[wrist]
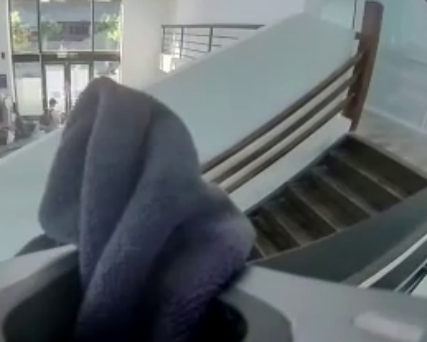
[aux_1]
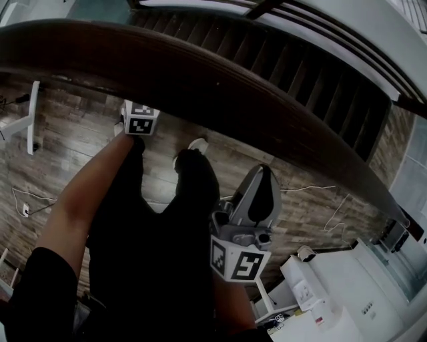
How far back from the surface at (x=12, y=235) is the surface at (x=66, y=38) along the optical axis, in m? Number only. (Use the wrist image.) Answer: 3.51
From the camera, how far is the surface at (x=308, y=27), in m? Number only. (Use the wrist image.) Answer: 1.61
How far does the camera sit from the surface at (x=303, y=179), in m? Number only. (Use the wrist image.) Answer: 2.09
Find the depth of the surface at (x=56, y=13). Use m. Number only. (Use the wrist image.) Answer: 4.38
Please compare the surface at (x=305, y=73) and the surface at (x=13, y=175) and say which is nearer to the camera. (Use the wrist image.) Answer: surface at (x=13, y=175)
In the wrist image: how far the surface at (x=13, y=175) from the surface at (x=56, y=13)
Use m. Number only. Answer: 5.56
